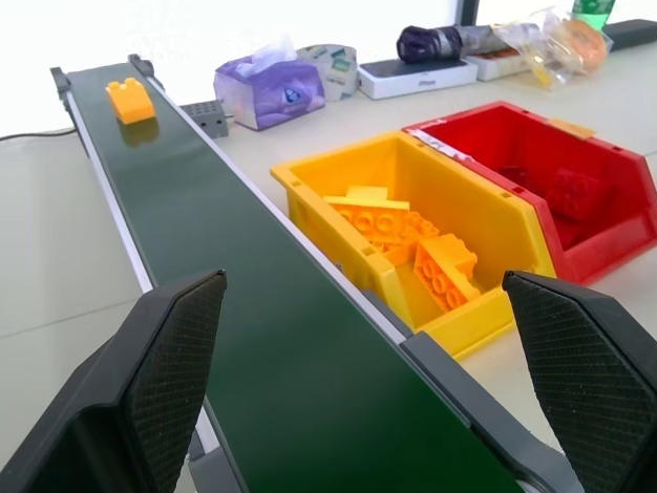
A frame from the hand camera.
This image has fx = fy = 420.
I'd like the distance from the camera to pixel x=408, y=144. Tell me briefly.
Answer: Measured from the camera, pixel x=408, y=144 is 12.9 inches away.
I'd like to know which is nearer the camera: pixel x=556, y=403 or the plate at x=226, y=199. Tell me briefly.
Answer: I don't see any plate in this image.
